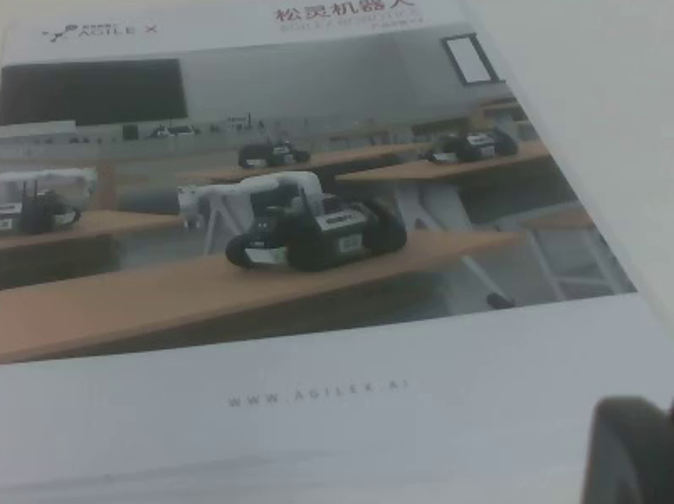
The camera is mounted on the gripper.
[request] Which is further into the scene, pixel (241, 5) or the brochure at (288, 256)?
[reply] Pixel (241, 5).
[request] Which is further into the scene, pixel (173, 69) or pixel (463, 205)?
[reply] Pixel (173, 69).
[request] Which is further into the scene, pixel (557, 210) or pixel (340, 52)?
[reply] Pixel (340, 52).
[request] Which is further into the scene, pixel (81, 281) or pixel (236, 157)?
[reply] Pixel (236, 157).
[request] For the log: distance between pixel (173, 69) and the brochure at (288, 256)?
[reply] Approximately 6 inches.
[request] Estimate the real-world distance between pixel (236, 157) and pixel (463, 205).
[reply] Approximately 4 inches.
